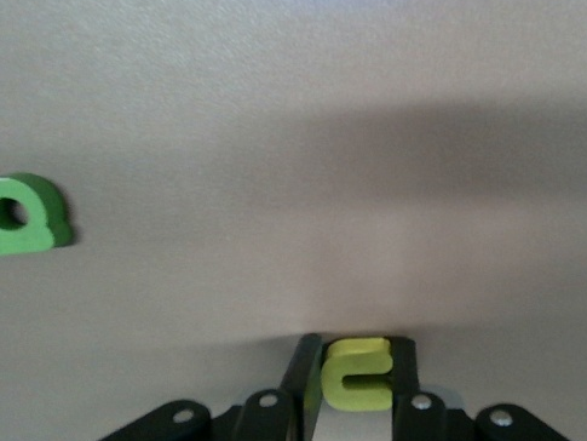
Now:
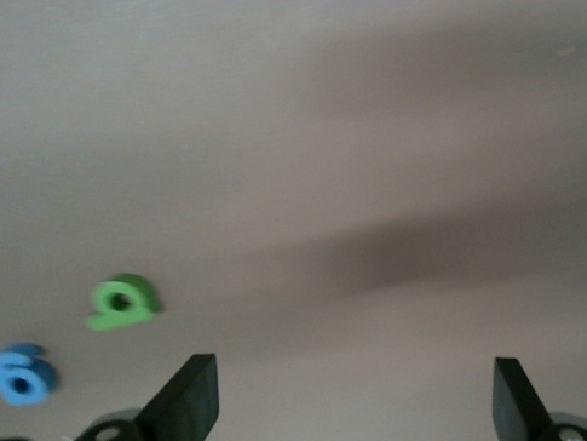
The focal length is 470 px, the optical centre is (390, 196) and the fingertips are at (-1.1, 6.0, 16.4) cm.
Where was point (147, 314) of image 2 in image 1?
[46, 242]
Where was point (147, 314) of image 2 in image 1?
[46, 242]
